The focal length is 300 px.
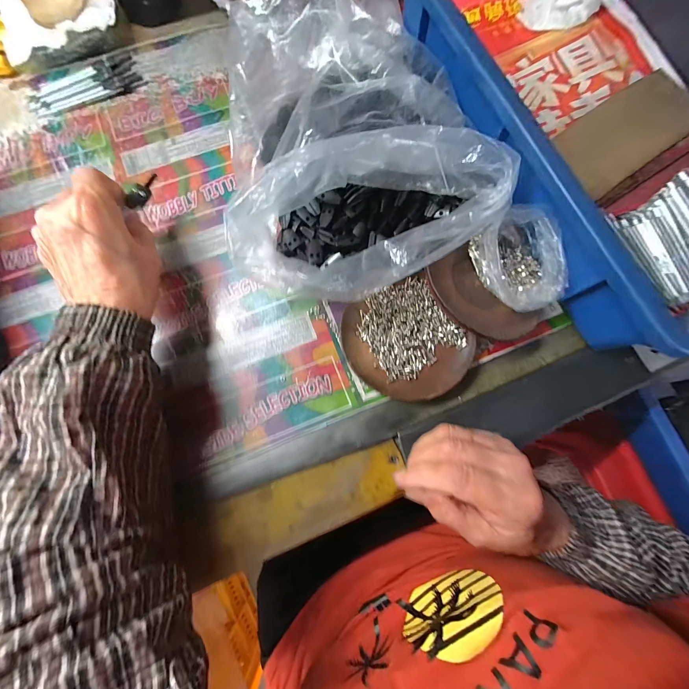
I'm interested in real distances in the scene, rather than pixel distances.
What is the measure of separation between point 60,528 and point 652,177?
0.54 m

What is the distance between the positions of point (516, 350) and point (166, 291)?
1.083 feet

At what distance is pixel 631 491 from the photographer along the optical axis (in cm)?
40.9

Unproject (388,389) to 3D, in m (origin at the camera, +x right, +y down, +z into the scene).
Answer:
(0.037, 0.038, 0.256)

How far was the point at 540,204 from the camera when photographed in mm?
245

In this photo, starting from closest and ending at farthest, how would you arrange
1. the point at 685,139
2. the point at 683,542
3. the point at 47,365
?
the point at 47,365 < the point at 683,542 < the point at 685,139

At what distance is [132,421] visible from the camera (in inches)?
8.07

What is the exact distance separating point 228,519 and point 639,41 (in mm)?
659

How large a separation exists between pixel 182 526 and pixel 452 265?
1.007 feet

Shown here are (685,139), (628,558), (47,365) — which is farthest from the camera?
(685,139)

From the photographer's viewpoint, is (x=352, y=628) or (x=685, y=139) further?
(x=685, y=139)

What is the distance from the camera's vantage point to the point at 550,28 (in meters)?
0.34

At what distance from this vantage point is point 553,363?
11.01 inches

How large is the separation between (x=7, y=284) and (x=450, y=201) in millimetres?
427

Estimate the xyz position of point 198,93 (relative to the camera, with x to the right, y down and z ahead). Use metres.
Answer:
(-0.159, -0.274, 0.328)

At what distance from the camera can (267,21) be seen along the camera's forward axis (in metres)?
0.27

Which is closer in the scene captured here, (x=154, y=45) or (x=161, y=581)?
(x=161, y=581)

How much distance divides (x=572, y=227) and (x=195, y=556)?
37.8 cm

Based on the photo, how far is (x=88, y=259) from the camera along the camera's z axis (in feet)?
0.65

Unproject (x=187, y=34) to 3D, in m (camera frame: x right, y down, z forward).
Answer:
(-0.178, -0.352, 0.341)

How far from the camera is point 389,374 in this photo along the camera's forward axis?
0.26 metres

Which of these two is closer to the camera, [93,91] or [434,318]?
[434,318]

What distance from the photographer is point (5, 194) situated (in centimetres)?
30.4
